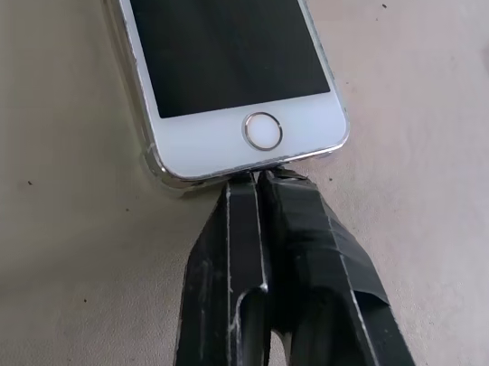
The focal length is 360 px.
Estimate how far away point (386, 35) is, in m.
0.141
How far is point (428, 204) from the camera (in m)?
0.124
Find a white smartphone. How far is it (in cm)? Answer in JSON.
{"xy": [233, 74], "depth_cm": 9.6}
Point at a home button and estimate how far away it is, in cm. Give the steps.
Pixel: (264, 132)
Opposite edges: (263, 112), (263, 150)
Span in pixels = 150 - 112 = 38 px
True span: about 1.1 cm
Depth = focal length * true span / span in pixels = 360 * 1.1 / 38 = 10.4 cm
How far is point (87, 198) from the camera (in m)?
0.089
